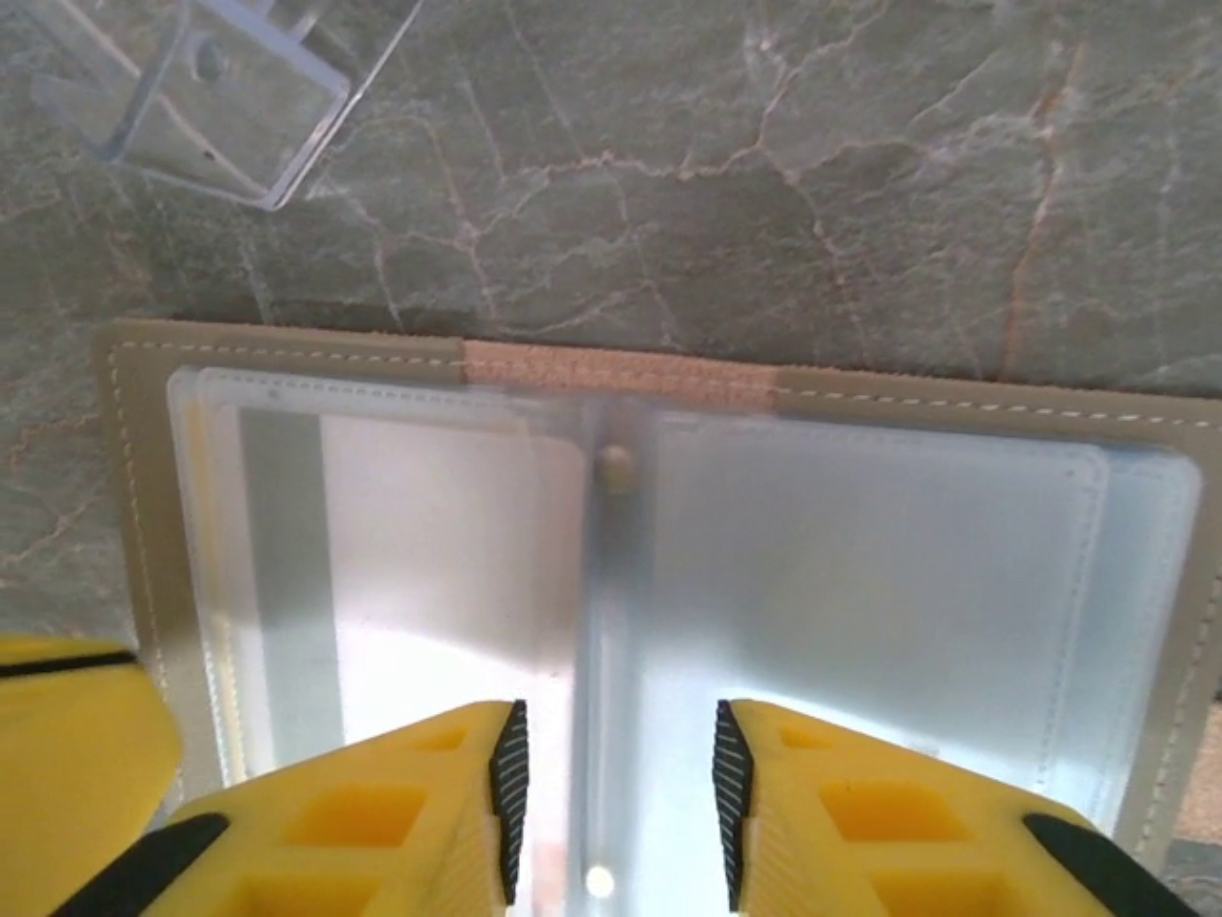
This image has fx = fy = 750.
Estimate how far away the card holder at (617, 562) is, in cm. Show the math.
Actual span: about 14.6 cm
Opposite edges: (200, 627), (1149, 690)
Span in the image = sqrt((1149 - 200)^2 + (690 - 627)^2) = 951 px
Depth = focal length * actual span / span in the image = 750 * 14.6 / 951 = 11.5 cm
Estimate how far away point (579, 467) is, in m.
0.104
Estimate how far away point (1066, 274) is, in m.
0.088
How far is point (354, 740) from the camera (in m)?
0.124
